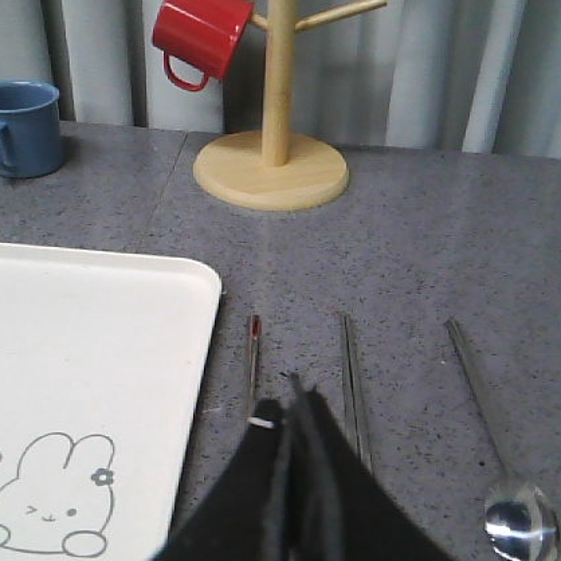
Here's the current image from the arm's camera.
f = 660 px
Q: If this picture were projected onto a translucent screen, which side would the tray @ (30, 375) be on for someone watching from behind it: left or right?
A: Right
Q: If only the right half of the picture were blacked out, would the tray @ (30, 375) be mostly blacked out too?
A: No
